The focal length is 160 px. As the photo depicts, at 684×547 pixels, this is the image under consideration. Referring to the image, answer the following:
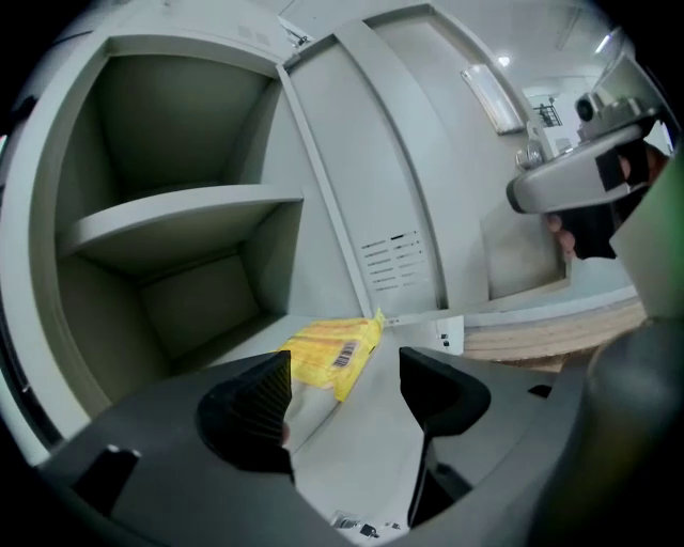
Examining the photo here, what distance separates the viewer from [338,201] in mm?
179

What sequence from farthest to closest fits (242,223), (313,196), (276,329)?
1. (276,329)
2. (242,223)
3. (313,196)

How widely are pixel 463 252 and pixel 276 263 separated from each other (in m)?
0.314

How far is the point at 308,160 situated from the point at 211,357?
389 mm

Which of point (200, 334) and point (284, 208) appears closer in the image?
point (284, 208)

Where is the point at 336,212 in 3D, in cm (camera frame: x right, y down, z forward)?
(-0.8, -6.6, 17.0)

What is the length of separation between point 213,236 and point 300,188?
174 mm

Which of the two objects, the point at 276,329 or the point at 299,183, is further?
the point at 276,329

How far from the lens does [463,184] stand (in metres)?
0.114

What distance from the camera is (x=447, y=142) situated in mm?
107

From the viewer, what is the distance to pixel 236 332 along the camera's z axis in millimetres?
349

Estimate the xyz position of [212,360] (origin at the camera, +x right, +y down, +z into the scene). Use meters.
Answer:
(-0.245, 0.166, 0.230)

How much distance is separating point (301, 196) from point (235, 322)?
0.419 metres

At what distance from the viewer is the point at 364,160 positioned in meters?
0.153

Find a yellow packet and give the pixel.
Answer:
[327, 354]

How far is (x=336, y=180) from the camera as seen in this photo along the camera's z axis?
172mm

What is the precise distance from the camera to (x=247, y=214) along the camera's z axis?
205mm

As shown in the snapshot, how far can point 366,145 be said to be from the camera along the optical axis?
0.146m
